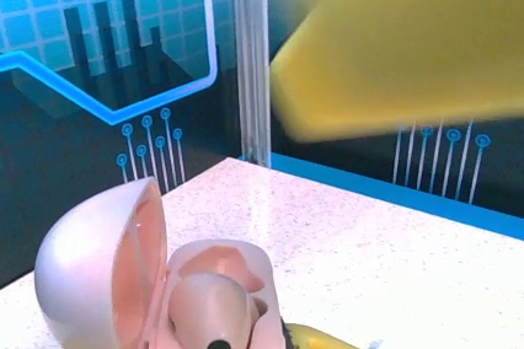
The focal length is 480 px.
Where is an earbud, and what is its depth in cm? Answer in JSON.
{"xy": [213, 311], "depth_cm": 6.7}
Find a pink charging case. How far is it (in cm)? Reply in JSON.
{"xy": [106, 278], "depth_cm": 6.1}
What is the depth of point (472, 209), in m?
0.656
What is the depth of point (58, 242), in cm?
6.7
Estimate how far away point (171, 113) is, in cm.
72.1
